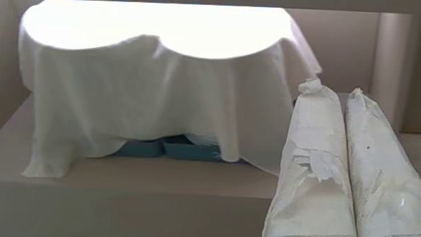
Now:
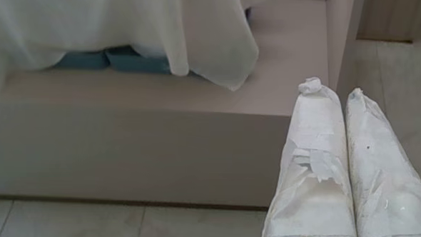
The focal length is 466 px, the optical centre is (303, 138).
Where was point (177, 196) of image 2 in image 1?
out of view
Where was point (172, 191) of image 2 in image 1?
out of view
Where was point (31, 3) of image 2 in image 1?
[100, 96]
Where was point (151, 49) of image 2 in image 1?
[204, 138]
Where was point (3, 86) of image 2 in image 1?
[67, 172]
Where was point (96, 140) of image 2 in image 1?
[147, 225]
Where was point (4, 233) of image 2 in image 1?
out of view
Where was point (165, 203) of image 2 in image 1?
out of view
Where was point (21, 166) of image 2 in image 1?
out of view
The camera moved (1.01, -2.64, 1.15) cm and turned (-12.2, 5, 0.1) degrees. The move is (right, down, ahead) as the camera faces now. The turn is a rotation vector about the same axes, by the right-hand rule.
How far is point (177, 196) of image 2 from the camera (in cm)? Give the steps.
In image 1: out of view, so can't triangulate
Estimated depth: about 112.2 cm
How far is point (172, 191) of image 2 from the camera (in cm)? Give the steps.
In image 1: out of view, so can't triangulate
Estimated depth: about 110.4 cm
